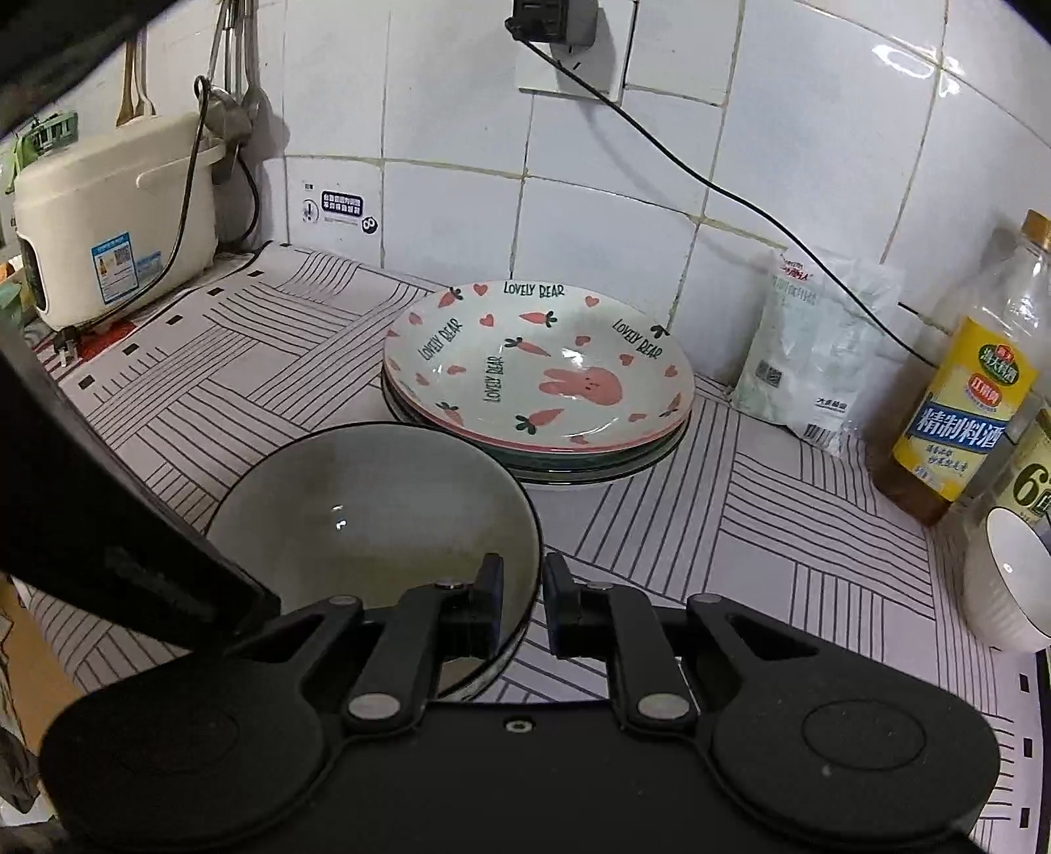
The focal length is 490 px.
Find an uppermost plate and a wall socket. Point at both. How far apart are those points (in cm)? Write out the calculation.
Uppermost plate: at (527, 366), depth: about 33.3 cm
Wall socket: at (600, 64), depth: about 27.5 cm
Gap across the image: about 23.7 cm
Depth gap = 33.3 - 27.5 = 5.8 cm
Total distance = sqrt(gap across the image^2 + depth gap^2) = sqrt(23.7^2 + 5.8^2) = 24.4 cm
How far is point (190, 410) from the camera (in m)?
0.304
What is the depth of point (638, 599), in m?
0.091
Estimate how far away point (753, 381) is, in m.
0.342
